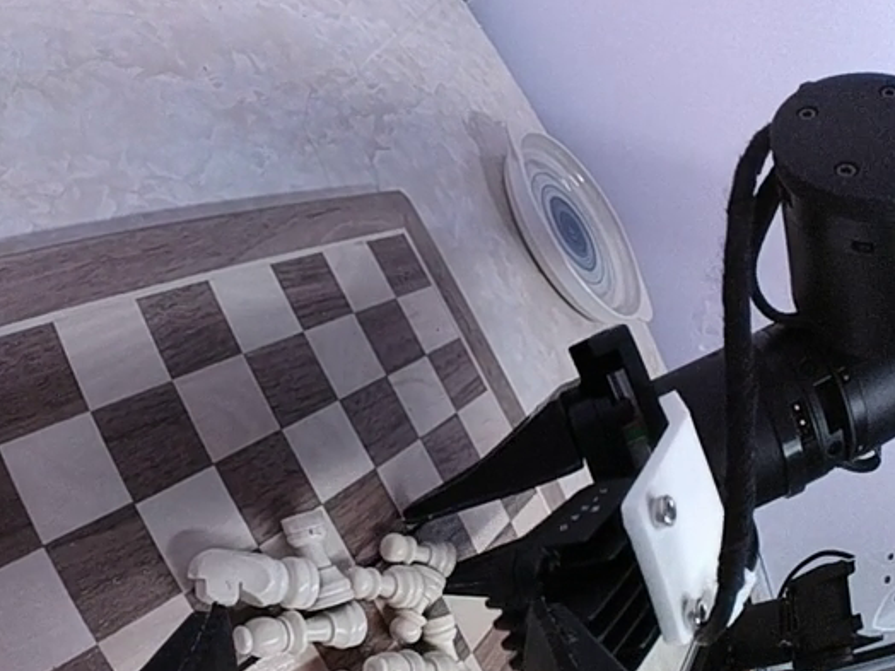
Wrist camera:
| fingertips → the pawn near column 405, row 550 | 12.1 centimeters |
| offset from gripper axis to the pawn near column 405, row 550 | 1.2 centimeters right / 7.6 centimeters down |
